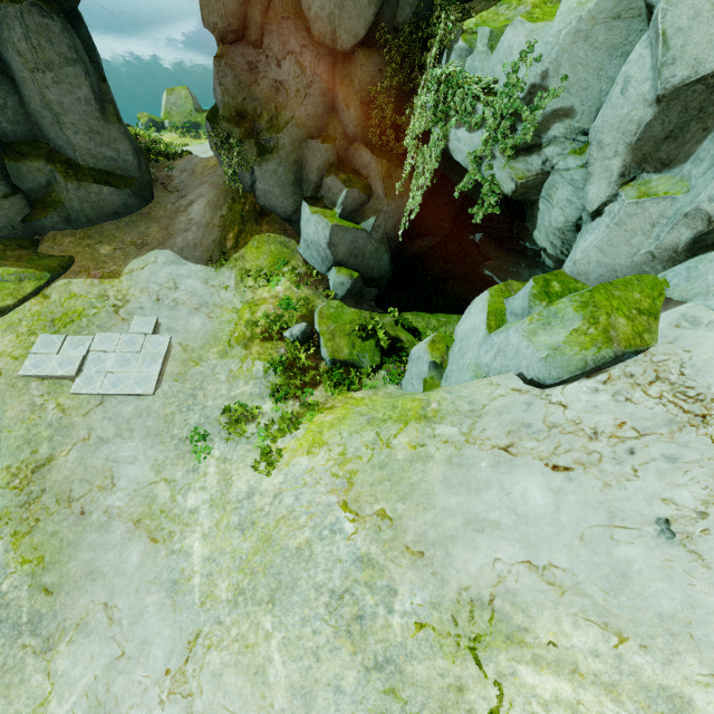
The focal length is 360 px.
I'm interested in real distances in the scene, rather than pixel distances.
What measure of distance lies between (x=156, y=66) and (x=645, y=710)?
103 meters

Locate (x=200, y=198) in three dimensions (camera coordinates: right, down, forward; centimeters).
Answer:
(-695, -705, 1584)

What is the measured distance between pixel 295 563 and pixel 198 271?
1221 centimetres

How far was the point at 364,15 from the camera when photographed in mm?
10219

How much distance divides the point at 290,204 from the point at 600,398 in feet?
40.4

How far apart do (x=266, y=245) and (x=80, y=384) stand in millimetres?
7963

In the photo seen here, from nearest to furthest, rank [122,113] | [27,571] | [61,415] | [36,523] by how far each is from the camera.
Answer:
[27,571] < [36,523] < [61,415] < [122,113]

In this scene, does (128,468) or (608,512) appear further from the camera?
(128,468)

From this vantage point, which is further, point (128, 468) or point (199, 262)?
point (199, 262)

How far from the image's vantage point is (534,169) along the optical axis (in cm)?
752

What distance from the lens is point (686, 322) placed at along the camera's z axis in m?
5.97

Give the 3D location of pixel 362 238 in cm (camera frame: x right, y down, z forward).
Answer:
(19, -438, 1316)

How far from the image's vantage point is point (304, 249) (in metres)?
14.2

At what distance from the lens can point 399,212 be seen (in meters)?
12.9

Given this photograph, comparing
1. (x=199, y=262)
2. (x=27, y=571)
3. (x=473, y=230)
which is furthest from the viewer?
(x=473, y=230)

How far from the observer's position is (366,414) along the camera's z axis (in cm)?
850

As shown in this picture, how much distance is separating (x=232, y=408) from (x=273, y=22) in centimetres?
1243

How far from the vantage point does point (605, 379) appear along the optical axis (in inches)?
240

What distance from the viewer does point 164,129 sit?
28469 millimetres

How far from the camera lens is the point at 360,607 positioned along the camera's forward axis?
19.6 feet

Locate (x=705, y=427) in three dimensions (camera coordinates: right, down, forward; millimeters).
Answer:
(5112, 1039, 5234)

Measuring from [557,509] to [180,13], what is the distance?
111 metres

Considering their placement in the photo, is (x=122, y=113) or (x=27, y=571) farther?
(x=122, y=113)
